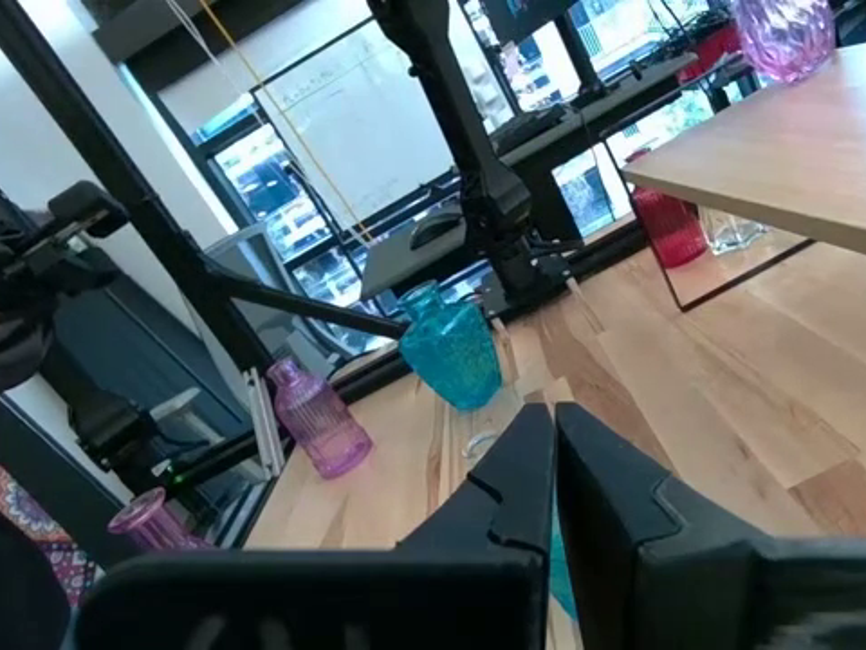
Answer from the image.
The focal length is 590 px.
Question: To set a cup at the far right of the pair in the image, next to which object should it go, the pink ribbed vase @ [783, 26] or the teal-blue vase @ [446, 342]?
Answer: the pink ribbed vase

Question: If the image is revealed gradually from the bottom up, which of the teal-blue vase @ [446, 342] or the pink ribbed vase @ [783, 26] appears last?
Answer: the pink ribbed vase

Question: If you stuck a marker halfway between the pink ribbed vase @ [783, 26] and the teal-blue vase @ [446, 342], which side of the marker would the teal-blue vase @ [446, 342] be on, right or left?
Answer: left

